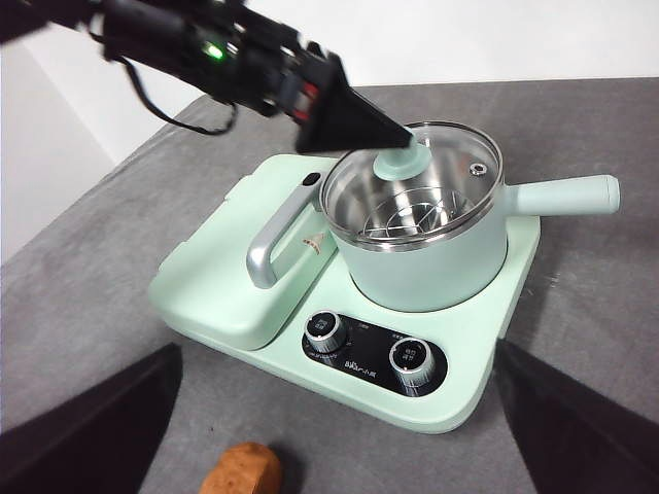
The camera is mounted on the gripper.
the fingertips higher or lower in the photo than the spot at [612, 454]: higher
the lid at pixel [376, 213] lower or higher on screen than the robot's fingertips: higher
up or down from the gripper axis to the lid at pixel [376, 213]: down
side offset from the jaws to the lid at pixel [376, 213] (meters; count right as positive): +0.033
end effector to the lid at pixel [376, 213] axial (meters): 0.279
